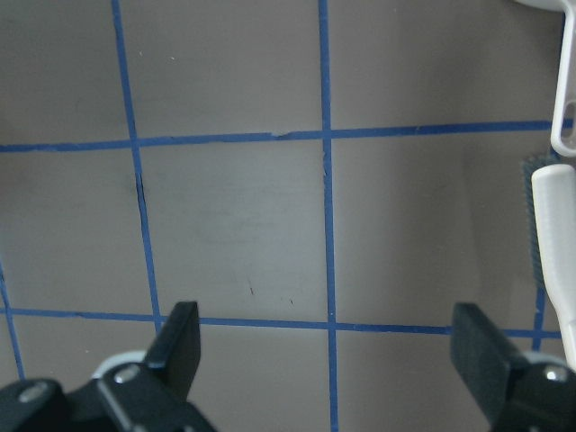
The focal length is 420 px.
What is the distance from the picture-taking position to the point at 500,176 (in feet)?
1.466

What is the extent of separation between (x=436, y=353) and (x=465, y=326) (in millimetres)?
405

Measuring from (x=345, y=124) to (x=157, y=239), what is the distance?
0.275 m

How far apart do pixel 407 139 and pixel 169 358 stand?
0.404 m

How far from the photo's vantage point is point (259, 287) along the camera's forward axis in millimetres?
520

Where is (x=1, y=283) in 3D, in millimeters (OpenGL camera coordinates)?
(-413, -98, -590)

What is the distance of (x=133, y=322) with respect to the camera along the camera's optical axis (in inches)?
22.16

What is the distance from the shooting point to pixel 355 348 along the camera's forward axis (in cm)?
51.0

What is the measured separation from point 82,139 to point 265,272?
286 mm

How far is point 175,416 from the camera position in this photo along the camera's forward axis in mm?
82

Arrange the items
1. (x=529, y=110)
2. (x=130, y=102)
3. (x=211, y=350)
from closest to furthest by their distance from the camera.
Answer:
1. (x=529, y=110)
2. (x=130, y=102)
3. (x=211, y=350)

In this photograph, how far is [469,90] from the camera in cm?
43.7

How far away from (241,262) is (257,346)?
112mm

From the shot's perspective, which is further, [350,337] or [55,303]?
[55,303]

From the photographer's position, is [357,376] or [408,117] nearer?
[408,117]

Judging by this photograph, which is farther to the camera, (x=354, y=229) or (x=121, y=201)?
(x=121, y=201)

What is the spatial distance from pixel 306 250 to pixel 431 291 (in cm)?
15.2

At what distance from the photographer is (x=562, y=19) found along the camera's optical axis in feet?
1.345

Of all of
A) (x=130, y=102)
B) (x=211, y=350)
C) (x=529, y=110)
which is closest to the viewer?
(x=529, y=110)

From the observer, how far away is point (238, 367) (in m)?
0.545

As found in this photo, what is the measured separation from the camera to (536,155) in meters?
0.437

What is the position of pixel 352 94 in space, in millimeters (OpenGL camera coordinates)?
(67, 133, -459)

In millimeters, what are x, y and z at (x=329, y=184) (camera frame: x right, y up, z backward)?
(44, 35, -482)
